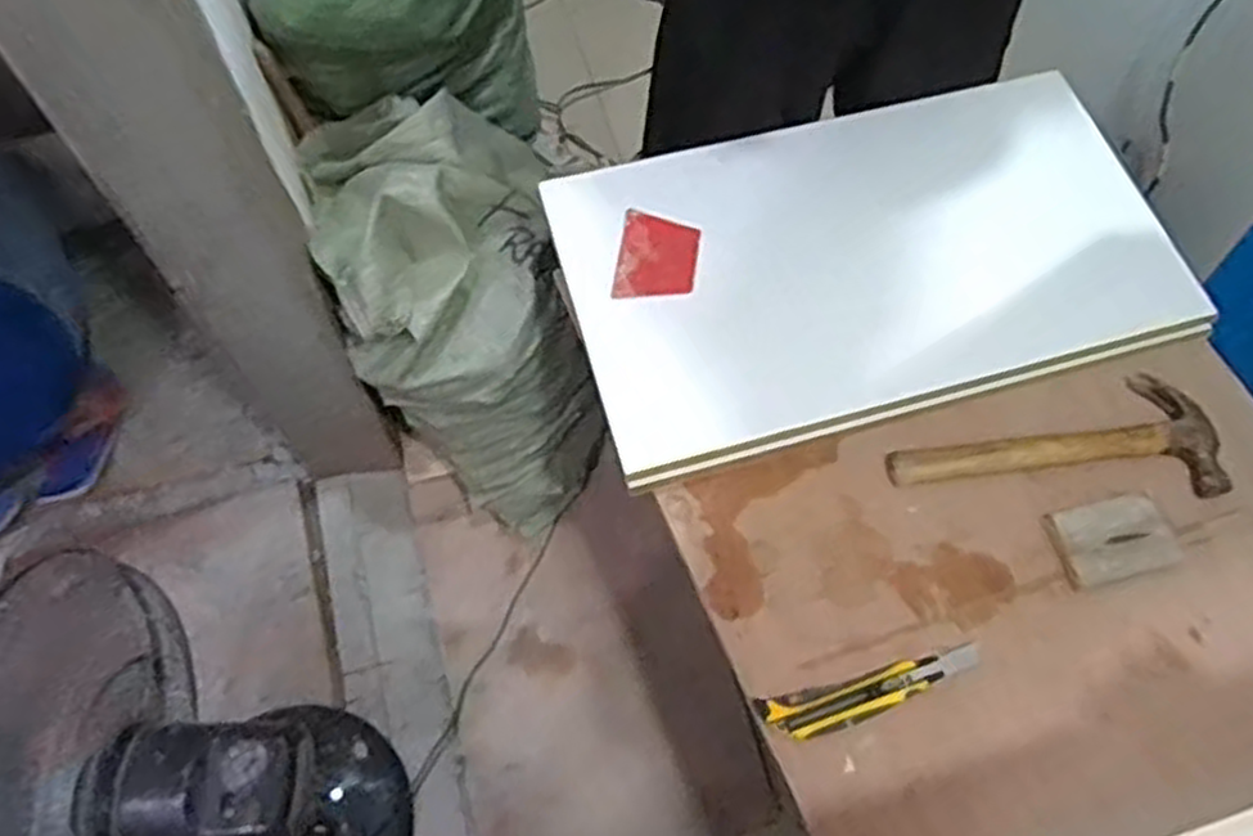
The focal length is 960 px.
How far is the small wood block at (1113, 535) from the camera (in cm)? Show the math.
Edge pixels: (1058, 555), (1169, 523)
Physical size parallel to the image plane ≈ 11.0 cm
Apparent size = √((1169 - 1058)² + (555 - 523)²) = 116 px
Distance = focal length × physical size / apparent size = 960 × 11.0 / 116 = 91.0 cm
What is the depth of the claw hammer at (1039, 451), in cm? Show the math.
Edge pixels: (884, 464), (1231, 477)
Physical size parallel to the image plane ≈ 34.7 cm
Apparent size = √((1231 - 884)² + (477 - 464)²) = 347 px
Distance = focal length × physical size / apparent size = 960 × 34.7 / 347 = 96.0 cm
